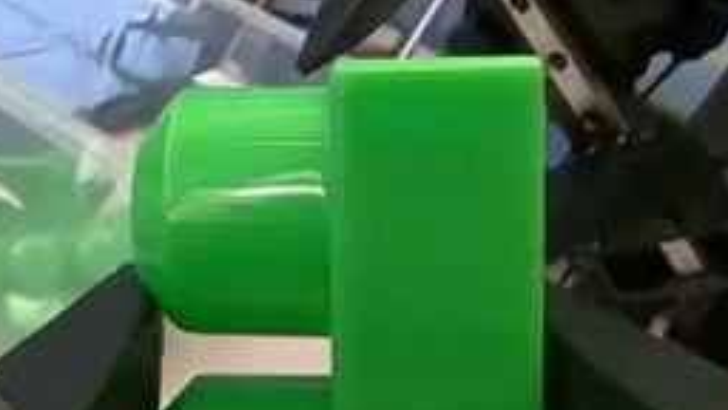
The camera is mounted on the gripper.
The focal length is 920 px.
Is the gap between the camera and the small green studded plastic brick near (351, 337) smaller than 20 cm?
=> Yes.
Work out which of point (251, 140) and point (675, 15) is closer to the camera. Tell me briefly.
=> The closer one is point (251, 140).
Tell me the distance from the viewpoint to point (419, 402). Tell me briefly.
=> I'd say 8.5 cm.
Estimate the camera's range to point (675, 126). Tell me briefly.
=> Maybe 26.7 cm.
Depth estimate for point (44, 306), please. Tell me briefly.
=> About 40.3 cm.
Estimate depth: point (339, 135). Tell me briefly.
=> I'd estimate 8.3 cm.
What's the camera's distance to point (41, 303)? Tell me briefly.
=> About 40.2 cm from the camera.
